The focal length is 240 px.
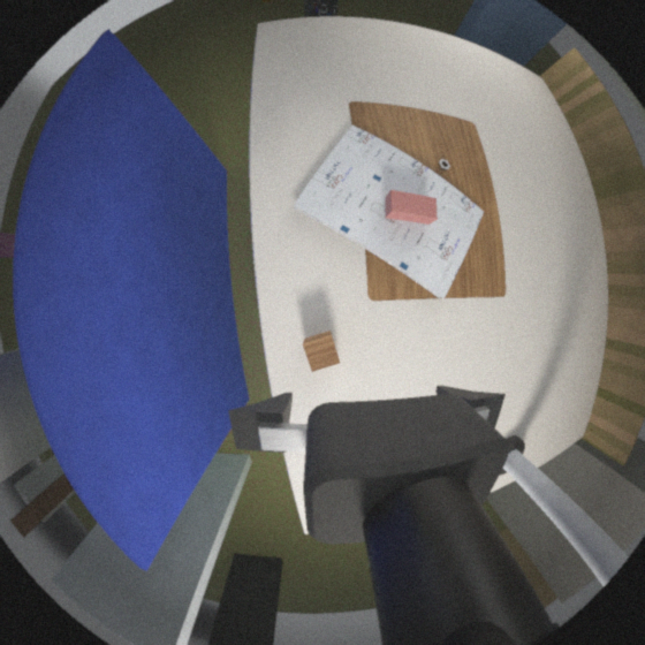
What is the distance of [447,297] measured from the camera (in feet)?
0.97

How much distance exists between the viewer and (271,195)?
0.911 ft

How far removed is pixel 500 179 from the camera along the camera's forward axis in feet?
0.89

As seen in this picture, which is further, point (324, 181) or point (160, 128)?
point (160, 128)

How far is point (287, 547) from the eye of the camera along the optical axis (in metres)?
1.28

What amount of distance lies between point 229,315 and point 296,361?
77.5cm

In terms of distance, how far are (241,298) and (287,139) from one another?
850 millimetres

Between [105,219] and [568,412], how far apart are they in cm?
110.3

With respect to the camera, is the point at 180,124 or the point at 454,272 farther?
the point at 180,124

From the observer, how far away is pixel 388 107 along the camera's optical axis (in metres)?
0.26

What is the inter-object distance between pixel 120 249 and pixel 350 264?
0.46m

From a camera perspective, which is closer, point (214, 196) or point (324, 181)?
point (324, 181)

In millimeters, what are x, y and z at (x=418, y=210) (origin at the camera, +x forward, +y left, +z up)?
(245, -113, 132)

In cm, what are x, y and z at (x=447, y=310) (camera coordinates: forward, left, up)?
(29.9, -17.2, 1.7)

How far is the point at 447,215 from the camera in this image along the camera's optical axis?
27.1 cm

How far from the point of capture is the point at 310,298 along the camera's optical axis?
0.30 metres

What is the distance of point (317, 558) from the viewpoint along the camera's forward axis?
4.275ft
